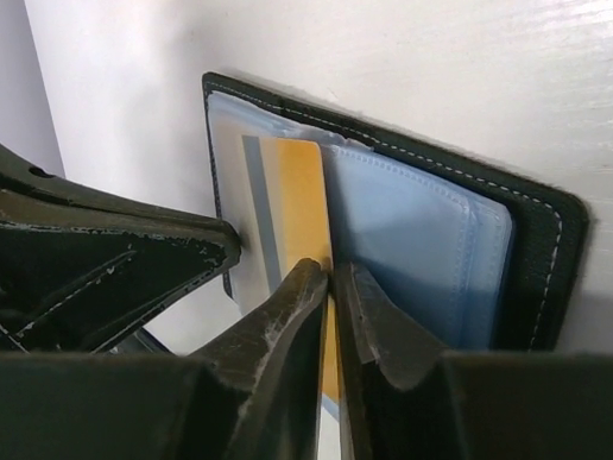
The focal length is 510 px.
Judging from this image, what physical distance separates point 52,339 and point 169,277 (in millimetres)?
47

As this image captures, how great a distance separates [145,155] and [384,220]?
225 mm

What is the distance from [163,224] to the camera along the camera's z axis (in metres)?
0.19

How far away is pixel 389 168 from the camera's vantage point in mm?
125

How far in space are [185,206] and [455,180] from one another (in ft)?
0.64

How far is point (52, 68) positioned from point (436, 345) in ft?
1.75

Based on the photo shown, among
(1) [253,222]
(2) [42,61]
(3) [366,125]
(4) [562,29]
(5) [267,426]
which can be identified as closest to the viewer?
(5) [267,426]

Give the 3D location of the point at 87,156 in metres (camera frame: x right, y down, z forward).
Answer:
(-0.194, -0.066, 0.466)

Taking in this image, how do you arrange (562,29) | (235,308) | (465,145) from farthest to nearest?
(235,308), (465,145), (562,29)

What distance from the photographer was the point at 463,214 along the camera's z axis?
4.29 inches

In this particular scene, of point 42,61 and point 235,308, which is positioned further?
point 42,61

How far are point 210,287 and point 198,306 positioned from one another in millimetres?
32

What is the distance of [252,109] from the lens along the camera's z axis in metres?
0.17

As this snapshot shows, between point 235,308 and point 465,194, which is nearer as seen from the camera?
point 465,194

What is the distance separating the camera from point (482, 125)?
10.8 cm

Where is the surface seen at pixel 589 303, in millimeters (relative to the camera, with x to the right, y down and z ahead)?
(56, 14, 97)

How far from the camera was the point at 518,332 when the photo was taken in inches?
4.25

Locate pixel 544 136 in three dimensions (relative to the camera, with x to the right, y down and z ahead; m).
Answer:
(0.047, -0.018, 0.096)

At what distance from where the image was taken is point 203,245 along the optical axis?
0.19 meters

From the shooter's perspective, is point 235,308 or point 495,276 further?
point 235,308

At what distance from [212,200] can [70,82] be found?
28.5cm

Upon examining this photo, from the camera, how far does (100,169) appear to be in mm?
435

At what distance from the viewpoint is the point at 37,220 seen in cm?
17.7
